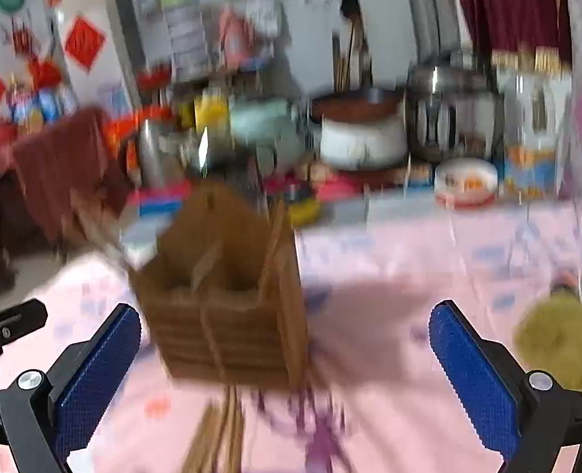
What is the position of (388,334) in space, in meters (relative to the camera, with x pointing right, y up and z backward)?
(0.105, -0.106, -0.360)

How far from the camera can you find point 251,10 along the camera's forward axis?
6.275ft

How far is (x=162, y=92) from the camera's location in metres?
1.99

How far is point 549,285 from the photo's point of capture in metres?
0.35

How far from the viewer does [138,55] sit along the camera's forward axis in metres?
2.15

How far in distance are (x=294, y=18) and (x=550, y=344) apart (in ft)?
7.64

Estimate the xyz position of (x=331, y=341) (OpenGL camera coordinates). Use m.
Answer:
(0.044, -0.114, -0.369)

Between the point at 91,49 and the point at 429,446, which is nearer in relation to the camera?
the point at 429,446

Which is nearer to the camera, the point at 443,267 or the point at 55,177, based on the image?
the point at 443,267

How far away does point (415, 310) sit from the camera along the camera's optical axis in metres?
0.38

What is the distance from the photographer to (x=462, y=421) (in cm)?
24.2

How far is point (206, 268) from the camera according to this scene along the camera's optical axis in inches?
11.79

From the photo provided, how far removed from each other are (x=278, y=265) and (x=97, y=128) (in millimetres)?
2084

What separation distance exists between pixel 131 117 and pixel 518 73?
1968 millimetres

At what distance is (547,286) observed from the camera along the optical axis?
350 millimetres

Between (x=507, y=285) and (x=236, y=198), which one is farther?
(x=507, y=285)

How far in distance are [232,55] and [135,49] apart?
87.4 cm

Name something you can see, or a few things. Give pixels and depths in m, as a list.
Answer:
- yellow-green sponge [565, 344]: 0.223 m
- wooden utensil holder [226, 297]: 0.283 m
